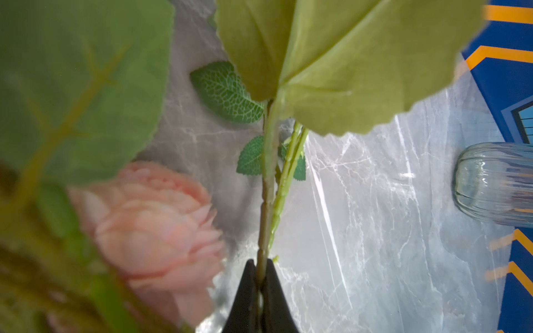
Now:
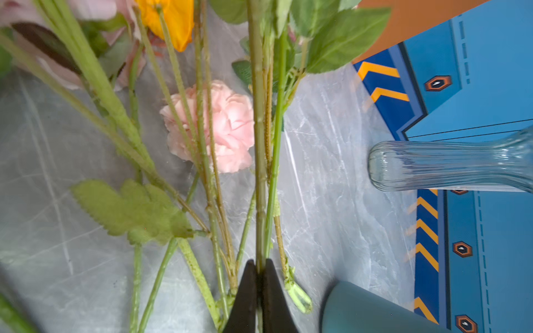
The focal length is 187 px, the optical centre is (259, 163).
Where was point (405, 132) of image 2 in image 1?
[518, 112]
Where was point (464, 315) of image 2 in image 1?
out of view
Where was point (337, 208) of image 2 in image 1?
[399, 263]
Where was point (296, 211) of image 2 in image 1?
[330, 294]
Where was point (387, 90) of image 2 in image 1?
[499, 49]
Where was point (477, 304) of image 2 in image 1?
out of view
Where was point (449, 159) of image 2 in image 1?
out of view
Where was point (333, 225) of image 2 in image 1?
[390, 290]
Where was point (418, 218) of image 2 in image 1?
[515, 228]
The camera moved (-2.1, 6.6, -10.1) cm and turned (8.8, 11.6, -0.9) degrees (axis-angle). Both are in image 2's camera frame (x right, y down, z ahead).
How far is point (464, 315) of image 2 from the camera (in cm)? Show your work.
Same point in image 1: out of view, so can't triangulate
Depth by eye ≈ 54.6 cm
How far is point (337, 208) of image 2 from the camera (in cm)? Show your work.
Same point in image 1: (399, 263)
Lens distortion: small, but non-square pixels can throw off triangulation
Depth by eye ≈ 31.5 cm
